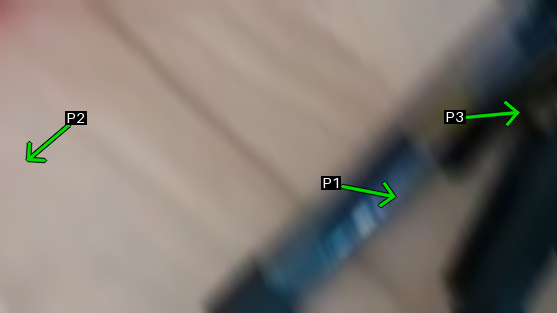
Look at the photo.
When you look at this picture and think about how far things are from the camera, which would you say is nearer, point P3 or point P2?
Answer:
Point P3.
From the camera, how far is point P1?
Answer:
4.0 inches.
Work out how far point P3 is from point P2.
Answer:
3.5 inches.
